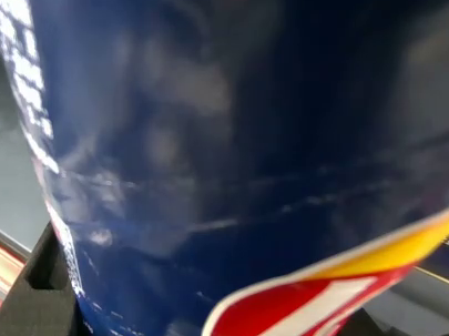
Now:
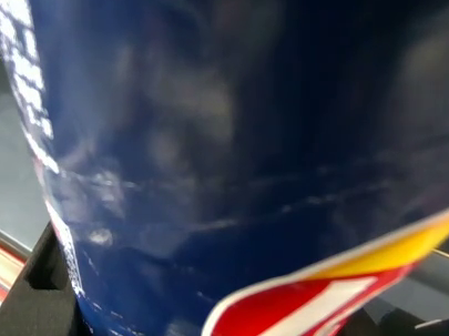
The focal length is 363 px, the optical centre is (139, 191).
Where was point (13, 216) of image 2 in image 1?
[29, 228]
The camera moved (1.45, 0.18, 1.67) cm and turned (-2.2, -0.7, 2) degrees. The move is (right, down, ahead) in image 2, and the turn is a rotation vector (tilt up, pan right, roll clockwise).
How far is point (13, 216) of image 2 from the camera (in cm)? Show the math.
In image 1: (29, 228)
Lens distortion: small
Without the rotation = (29, 228) rotated by (2.2, 0.7, -2) degrees = (35, 218)
Shift in x = 35 − 13 = 22 px
Pixels from centre = 35 − 139 = -104 px
Depth = (focal length × move right − pixels from centre × move ahead) / shift = (363 × 1.45 − (-104) × 1.67) / 22 = (526.35 − (-173.68)) / 22 = 700.03 / 22 = 31.8 cm
